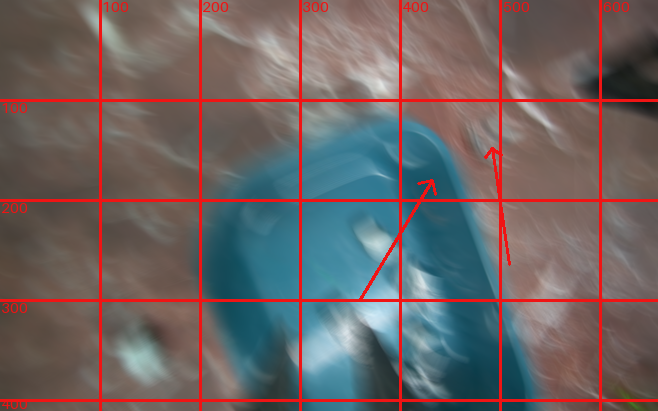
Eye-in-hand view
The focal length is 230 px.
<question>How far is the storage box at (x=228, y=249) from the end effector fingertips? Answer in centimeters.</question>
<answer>Around 8.9 cm.</answer>
